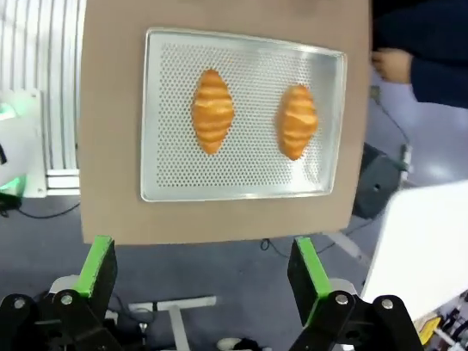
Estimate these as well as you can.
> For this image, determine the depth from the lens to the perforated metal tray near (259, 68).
The depth is 56.2 centimeters.
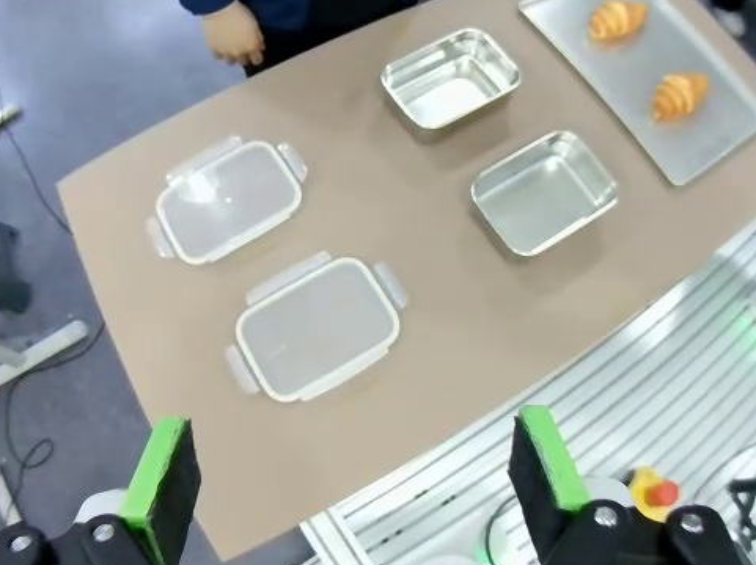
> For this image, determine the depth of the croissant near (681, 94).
The depth is 77.4 centimeters.
